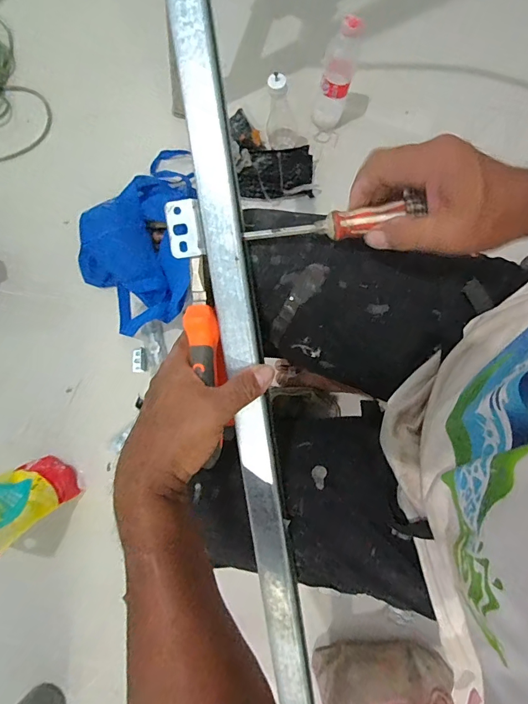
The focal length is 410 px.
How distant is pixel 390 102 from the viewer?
2.813ft

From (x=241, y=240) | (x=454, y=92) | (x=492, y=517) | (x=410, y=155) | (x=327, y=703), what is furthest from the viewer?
(x=454, y=92)

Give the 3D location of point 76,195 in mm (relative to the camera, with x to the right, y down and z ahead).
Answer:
(-400, -345, 903)

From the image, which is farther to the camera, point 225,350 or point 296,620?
point 296,620

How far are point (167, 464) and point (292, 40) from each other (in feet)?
3.183

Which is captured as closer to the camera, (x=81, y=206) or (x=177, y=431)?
(x=177, y=431)

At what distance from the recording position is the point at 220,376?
34.8 centimetres

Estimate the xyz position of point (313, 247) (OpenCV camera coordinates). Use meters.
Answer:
(0.046, -0.097, 0.359)

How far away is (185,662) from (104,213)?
77.4 centimetres

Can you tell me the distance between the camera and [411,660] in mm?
666

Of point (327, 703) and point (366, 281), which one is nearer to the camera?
point (366, 281)

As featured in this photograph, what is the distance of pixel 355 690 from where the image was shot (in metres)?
0.615

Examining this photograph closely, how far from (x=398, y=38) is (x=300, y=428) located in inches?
37.39

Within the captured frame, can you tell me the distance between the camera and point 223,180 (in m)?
0.322

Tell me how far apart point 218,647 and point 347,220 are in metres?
0.316

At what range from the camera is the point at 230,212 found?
0.327 m

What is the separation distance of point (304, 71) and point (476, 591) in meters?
0.969

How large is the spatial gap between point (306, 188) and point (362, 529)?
66.1 centimetres

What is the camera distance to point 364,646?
671 millimetres

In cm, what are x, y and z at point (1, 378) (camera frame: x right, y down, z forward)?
(-55.7, 5.0, 94.5)

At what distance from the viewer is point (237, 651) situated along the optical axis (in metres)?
0.292

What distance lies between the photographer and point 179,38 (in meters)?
0.304

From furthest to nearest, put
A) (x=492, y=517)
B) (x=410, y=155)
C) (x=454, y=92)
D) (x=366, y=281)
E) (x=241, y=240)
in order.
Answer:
(x=454, y=92) → (x=366, y=281) → (x=241, y=240) → (x=410, y=155) → (x=492, y=517)
